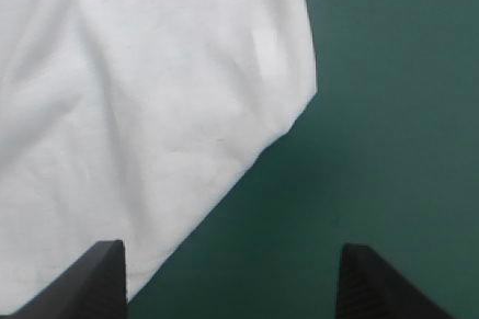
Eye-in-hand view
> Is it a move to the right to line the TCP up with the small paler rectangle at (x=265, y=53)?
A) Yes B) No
A) Yes
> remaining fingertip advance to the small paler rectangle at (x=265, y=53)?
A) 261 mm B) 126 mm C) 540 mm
B) 126 mm
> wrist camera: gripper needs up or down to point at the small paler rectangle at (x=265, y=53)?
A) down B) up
B) up
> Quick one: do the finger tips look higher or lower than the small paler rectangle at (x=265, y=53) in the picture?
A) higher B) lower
B) lower
